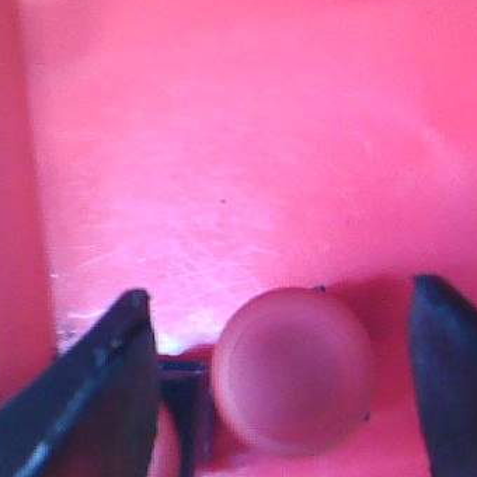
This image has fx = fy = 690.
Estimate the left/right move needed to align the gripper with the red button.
1 millimeter right
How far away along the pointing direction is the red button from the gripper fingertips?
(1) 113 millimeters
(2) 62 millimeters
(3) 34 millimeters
3
